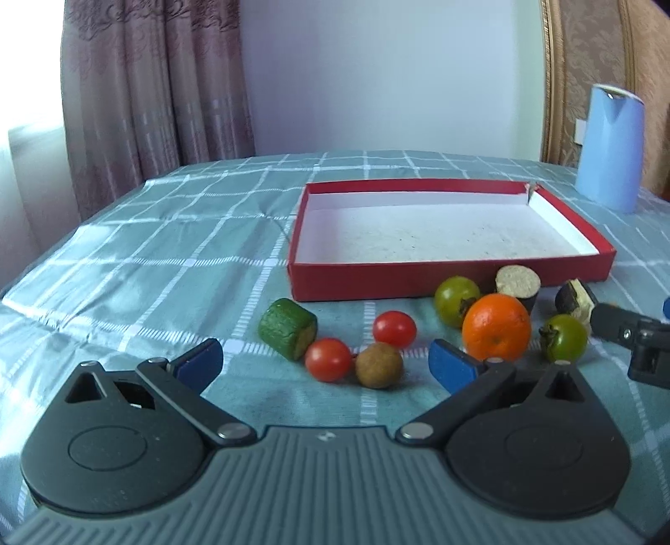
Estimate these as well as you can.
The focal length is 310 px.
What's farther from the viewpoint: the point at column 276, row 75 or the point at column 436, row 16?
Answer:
The point at column 276, row 75
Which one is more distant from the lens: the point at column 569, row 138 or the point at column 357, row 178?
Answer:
The point at column 569, row 138
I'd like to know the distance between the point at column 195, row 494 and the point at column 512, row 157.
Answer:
Approx. 1283 millimetres
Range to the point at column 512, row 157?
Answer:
Approx. 989 millimetres
